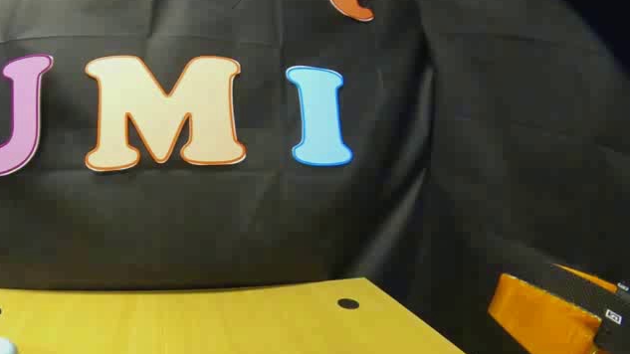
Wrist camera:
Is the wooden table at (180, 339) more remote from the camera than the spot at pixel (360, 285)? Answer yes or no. No.
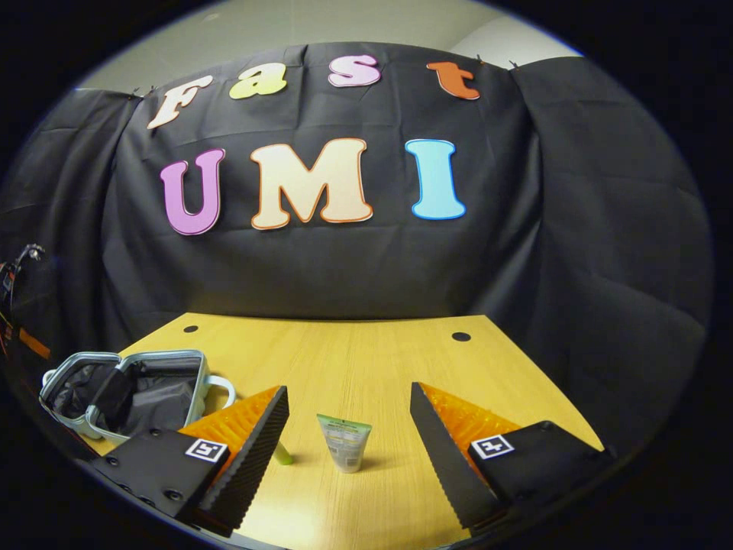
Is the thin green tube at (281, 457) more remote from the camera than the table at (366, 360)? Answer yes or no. No.
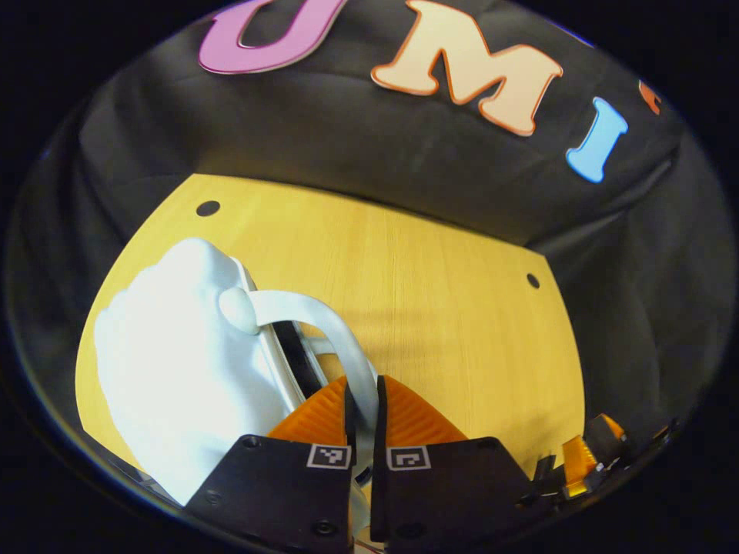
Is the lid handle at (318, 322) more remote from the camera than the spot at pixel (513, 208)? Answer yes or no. No.
